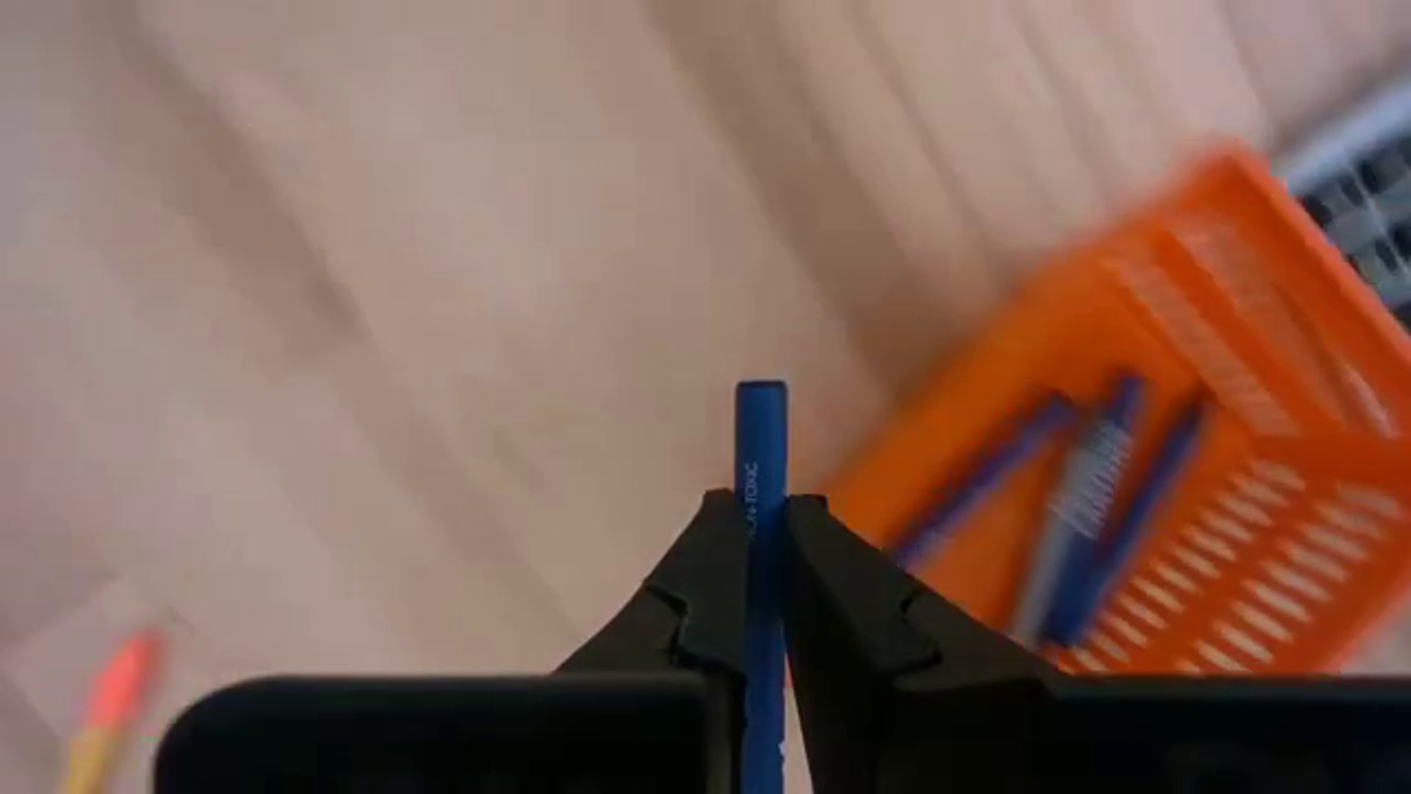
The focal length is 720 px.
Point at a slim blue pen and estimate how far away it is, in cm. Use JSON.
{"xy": [1081, 603], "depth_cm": 21.4}
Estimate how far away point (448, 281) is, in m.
0.193
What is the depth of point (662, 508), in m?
0.205
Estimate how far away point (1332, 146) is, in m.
0.200
